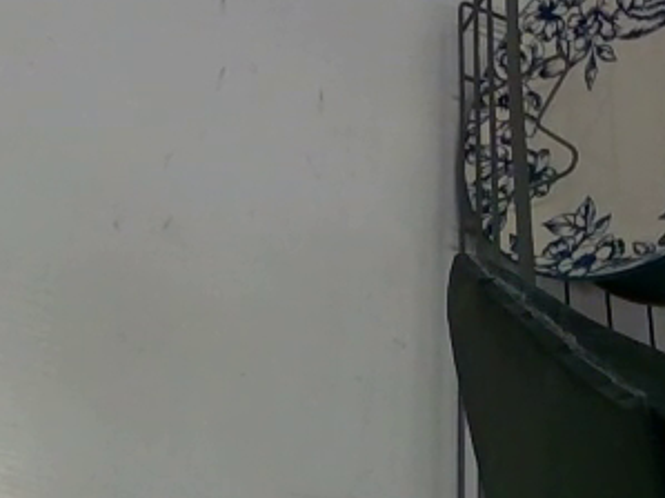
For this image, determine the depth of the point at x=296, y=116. Along the camera's viewing axis, the point at x=296, y=116 is 51.5 centimeters out.
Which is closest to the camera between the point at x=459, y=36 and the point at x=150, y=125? Of the point at x=459, y=36 and the point at x=150, y=125, the one in front from the camera's view is the point at x=150, y=125.
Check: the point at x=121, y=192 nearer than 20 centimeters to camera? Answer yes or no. No
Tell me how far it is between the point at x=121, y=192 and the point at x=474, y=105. The estimated distance from the point at x=474, y=105 to the point at x=121, y=192 is 23.5 centimeters.
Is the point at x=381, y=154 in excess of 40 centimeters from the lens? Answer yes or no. Yes
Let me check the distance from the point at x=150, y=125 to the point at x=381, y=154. Between the point at x=150, y=125 and the point at x=381, y=154, the distance is 14.3 centimeters.
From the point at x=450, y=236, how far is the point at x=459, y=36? distance from the point at x=450, y=236 to the point at x=459, y=36 is roughly 15.2 centimeters
